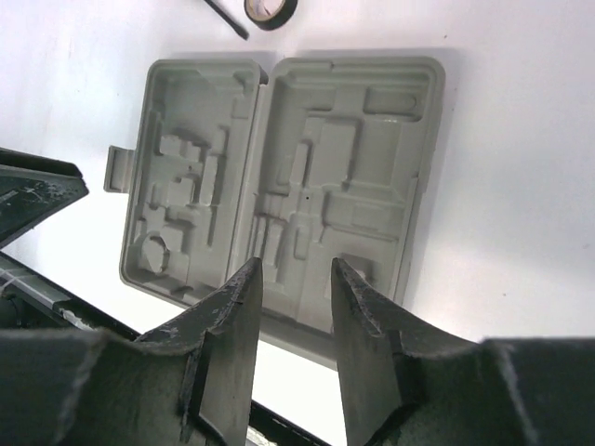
Question: Approach-axis distance from fingertips to the grey case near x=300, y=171, please. Use inches. A rough figure will do.
Answer: 4

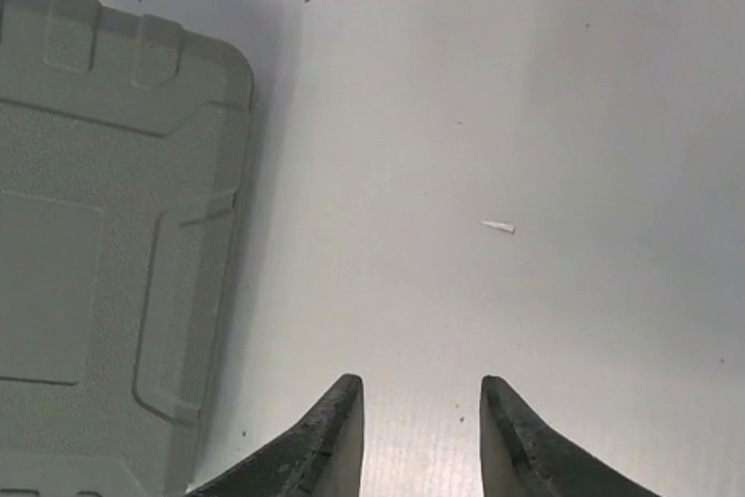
Question: Approach-axis distance from fingertips to the grey case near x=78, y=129, please. Use inches. A rough figure will do.
Answer: 4

